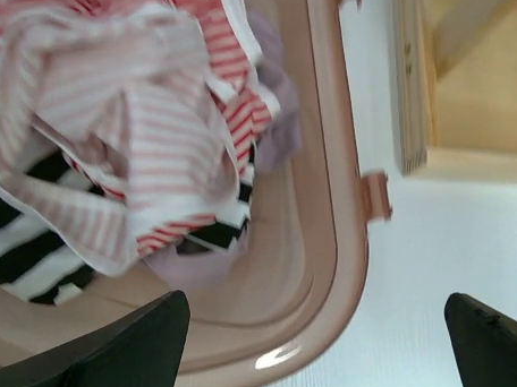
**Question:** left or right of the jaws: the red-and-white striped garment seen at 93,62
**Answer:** left

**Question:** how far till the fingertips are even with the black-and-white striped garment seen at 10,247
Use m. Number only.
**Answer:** 0.101

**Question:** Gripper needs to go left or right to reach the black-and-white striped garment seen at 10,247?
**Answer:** left

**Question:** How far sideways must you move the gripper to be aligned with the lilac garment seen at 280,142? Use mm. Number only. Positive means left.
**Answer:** +40

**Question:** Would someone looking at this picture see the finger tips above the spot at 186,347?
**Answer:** yes

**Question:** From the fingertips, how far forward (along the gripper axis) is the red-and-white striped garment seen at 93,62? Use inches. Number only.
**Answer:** 6.2

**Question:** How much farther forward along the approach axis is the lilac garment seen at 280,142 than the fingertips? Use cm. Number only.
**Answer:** 23.8

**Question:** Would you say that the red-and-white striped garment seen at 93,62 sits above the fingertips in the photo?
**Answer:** yes

